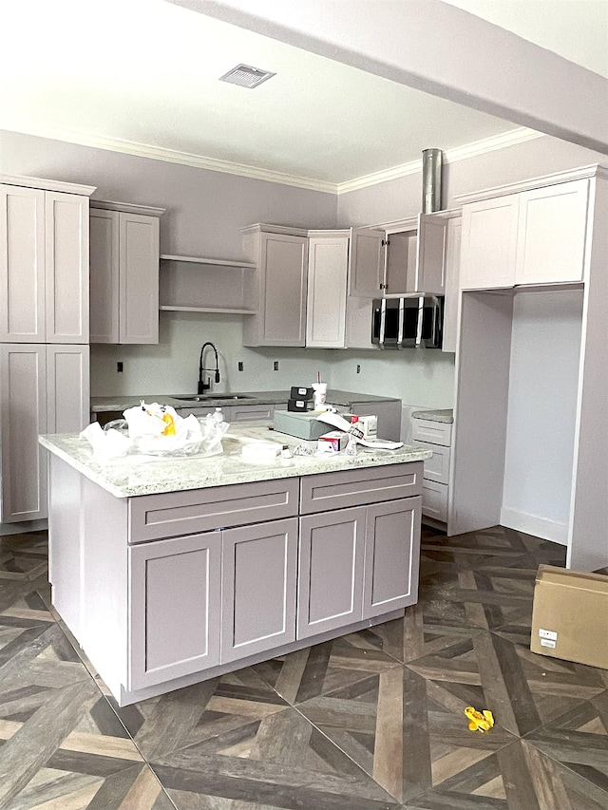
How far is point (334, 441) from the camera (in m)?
3.031
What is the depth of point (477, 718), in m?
2.468
